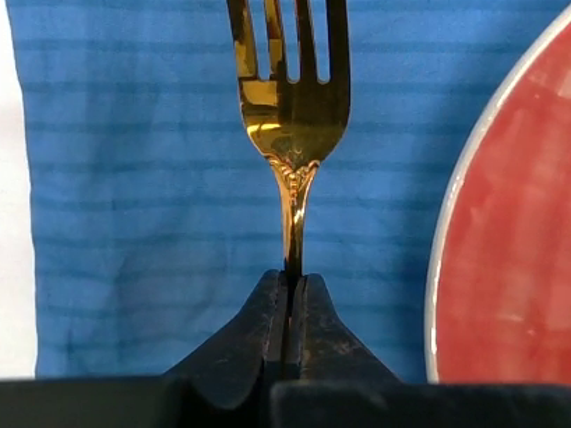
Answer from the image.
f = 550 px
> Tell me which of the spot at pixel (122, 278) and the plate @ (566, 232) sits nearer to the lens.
the plate @ (566, 232)
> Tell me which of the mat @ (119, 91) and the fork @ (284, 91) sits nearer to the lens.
the fork
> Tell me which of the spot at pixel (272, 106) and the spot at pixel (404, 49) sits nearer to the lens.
the spot at pixel (272, 106)
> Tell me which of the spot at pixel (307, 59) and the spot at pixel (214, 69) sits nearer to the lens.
the spot at pixel (307, 59)
